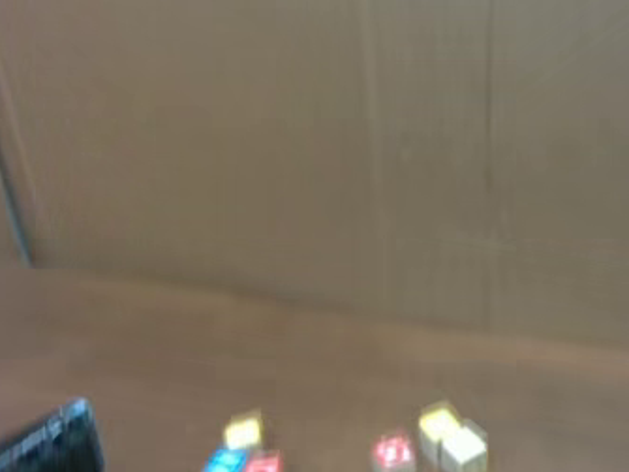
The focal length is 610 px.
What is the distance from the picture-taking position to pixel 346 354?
73.9 cm

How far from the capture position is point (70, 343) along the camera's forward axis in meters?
0.86

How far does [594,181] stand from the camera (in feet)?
2.04

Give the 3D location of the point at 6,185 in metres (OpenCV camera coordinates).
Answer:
(-0.527, -0.090, 1.124)

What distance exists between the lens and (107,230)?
3.400 ft

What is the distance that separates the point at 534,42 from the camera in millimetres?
599

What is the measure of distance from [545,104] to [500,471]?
36.8cm

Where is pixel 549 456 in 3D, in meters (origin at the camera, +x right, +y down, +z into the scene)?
(0.215, 0.201, 0.540)

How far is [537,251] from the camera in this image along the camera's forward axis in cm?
68.1

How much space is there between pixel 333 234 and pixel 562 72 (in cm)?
35.5

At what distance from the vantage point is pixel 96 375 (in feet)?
2.54

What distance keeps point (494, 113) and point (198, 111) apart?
0.41 meters

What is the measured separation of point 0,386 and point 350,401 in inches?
16.98

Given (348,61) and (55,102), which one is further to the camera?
(55,102)

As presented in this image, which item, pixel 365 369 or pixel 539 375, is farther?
pixel 365 369

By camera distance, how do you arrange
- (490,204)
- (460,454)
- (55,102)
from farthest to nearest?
1. (55,102)
2. (490,204)
3. (460,454)

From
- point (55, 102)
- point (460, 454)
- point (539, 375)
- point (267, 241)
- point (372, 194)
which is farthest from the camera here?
point (55, 102)

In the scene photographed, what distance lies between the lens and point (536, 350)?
690 millimetres

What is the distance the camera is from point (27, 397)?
75.6 centimetres

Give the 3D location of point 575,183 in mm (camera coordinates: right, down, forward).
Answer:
(285, -57, 633)

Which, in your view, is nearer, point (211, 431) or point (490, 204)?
point (211, 431)

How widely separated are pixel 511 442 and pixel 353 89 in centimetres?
42.5

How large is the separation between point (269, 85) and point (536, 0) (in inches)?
13.46
